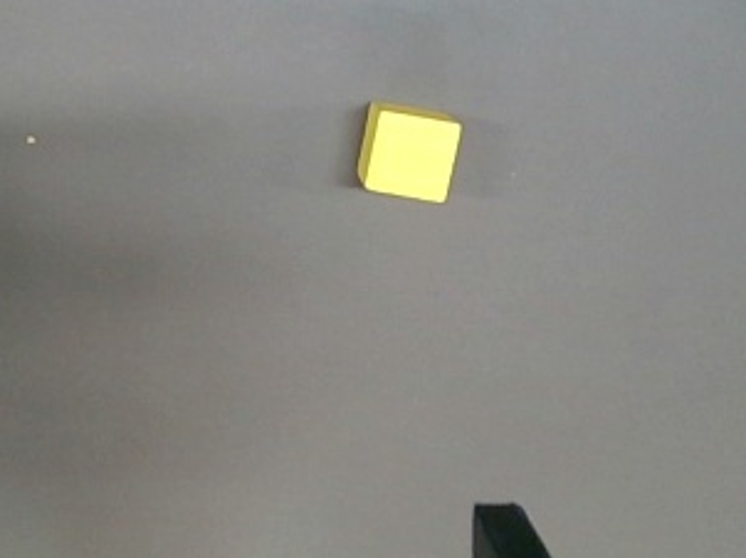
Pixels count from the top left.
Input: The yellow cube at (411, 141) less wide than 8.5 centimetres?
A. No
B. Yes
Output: B
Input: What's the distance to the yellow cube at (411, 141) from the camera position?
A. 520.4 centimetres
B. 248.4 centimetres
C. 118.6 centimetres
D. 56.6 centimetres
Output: D
